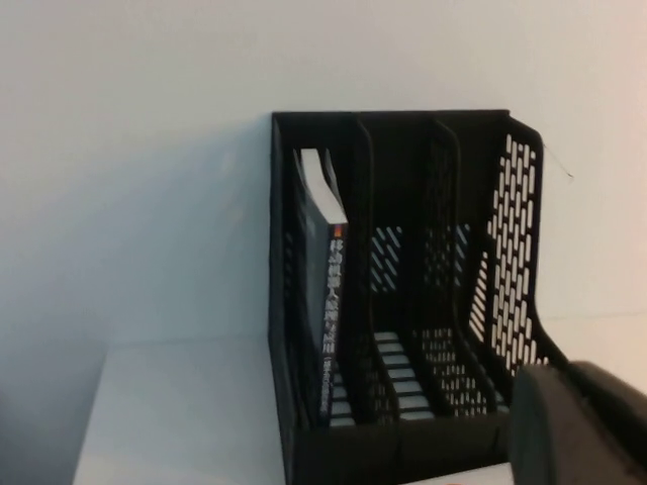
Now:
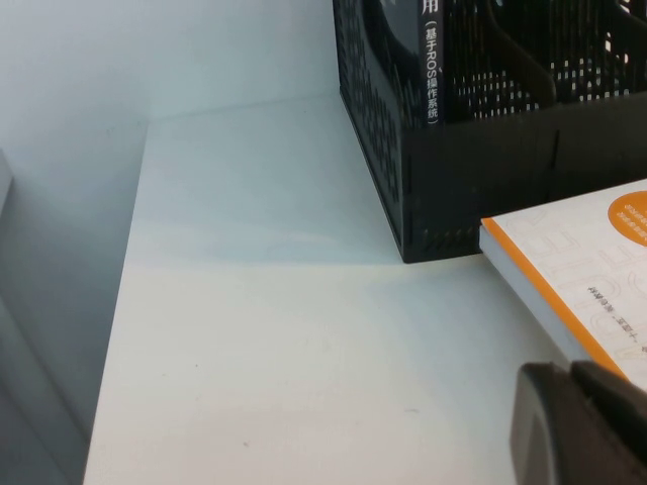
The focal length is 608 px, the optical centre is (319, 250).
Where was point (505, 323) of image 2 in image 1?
out of view
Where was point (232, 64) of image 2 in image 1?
[183, 308]
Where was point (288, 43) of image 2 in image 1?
[230, 297]
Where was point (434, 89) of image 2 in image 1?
[326, 394]
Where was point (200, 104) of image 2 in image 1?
[153, 335]
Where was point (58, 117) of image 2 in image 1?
[33, 338]
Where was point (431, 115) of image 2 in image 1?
[322, 409]
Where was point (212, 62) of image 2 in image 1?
[168, 306]
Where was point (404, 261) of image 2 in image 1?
out of view
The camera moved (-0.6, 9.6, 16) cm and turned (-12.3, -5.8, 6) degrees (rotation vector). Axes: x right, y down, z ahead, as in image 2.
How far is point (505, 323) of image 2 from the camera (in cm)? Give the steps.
In image 1: out of view, so can't triangulate
Estimated depth ≈ 33.1 cm
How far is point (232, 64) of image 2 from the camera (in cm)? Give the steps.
In image 1: (183, 308)
Lens distortion: small
Corrected for the turn = (183, 308) rotated by (12.3, 5.8, -6) degrees = (246, 188)
Disparity in y = 188 − 64 = 124 px
Pixels from centre = 188 − 250 = -62 px
Depth = (focal length × move down − pixels from centre × move ahead) ÷ disparity = (608 × 9.6 − (-62) × 16) ÷ 124 = (5836.8 − (-992)) ÷ 124 = 6828.8 ÷ 124 = 55.1 cm
